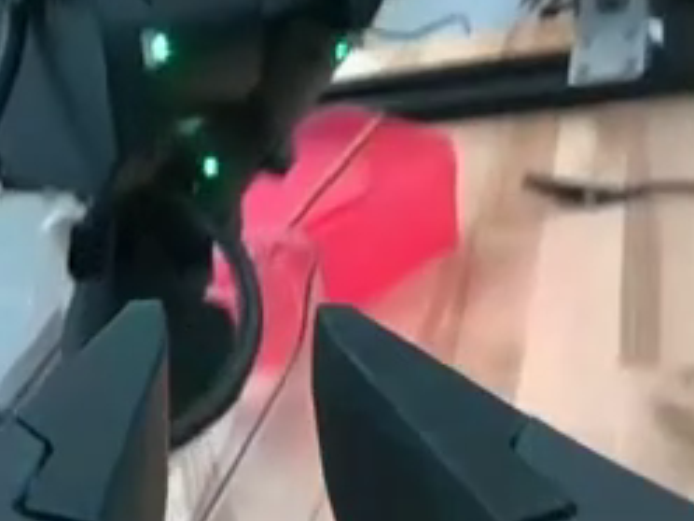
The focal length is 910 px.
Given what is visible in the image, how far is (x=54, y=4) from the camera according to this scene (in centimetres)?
22.7

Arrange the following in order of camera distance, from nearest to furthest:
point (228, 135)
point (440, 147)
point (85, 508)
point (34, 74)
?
point (85, 508), point (34, 74), point (228, 135), point (440, 147)

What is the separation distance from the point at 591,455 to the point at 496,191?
0.568 metres

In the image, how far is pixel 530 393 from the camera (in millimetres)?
477

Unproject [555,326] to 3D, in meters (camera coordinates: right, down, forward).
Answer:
(0.106, 0.033, 0.514)

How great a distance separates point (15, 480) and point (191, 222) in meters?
0.255

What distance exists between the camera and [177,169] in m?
0.295

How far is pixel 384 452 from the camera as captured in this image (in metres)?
0.085

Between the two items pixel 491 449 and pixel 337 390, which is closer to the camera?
pixel 491 449

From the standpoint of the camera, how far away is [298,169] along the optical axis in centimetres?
62.6

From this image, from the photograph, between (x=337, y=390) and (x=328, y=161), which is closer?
(x=337, y=390)

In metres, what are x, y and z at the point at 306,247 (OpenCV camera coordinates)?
(-0.024, -0.007, 0.513)

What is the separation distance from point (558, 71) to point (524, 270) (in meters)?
0.238

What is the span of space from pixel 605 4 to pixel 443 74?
140 mm

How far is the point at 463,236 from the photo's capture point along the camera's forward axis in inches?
23.75

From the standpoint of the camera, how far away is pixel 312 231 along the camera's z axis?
524mm

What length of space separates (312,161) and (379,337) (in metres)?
0.537

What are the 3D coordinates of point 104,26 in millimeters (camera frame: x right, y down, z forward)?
(-60, -58, 217)

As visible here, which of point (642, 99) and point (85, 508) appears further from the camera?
point (642, 99)

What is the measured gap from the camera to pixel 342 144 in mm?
625

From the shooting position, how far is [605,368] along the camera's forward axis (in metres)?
0.481

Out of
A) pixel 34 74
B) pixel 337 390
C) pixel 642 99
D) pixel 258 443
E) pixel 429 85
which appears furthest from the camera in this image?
pixel 429 85
